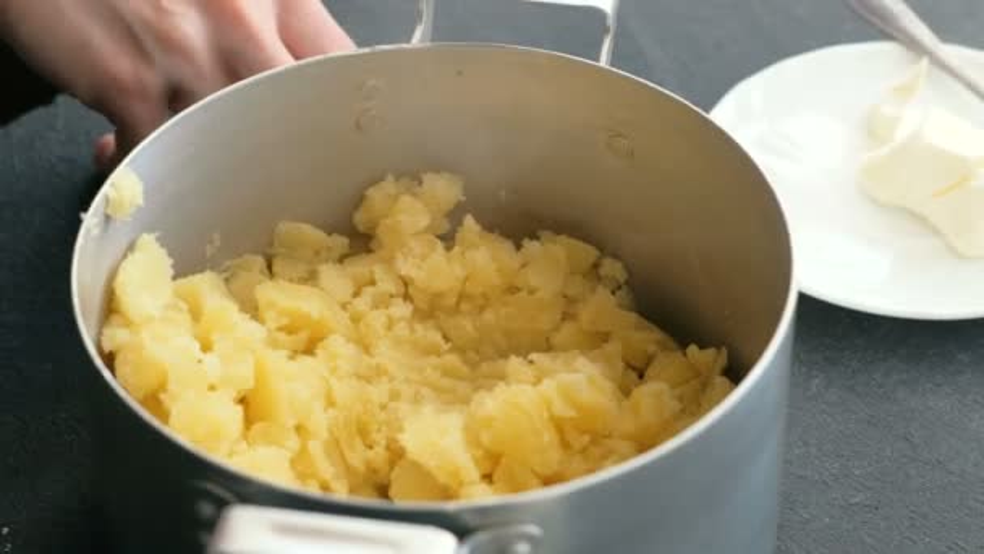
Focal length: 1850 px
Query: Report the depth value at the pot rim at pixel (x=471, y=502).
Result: 54.4 centimetres
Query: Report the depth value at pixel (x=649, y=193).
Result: 76.2 centimetres
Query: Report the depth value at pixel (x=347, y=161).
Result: 78.5 centimetres
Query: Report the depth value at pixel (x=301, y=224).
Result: 79.5 centimetres
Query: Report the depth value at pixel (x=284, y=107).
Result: 74.1 centimetres
